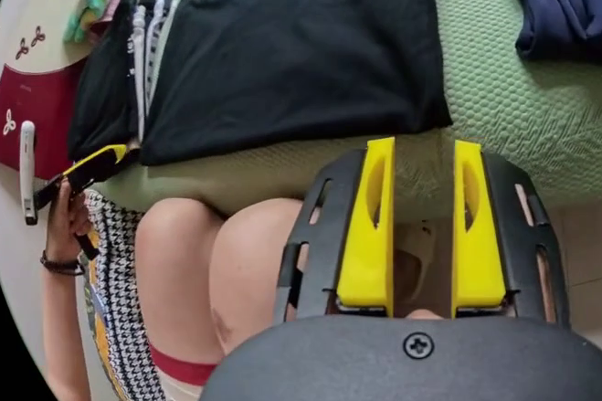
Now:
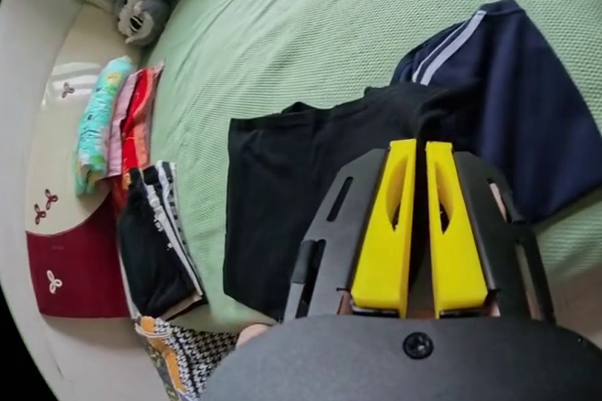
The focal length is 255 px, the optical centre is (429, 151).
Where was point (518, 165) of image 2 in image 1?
out of view
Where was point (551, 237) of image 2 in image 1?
out of view
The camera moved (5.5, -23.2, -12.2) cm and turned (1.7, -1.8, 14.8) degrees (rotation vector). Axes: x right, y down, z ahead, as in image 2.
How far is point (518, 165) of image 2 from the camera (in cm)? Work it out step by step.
Match in image 1: out of view, so can't triangulate
Depth by eye ≈ 31.4 cm
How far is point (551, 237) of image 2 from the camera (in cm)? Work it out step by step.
Match in image 1: out of view, so can't triangulate
Depth by eye ≈ 31.4 cm
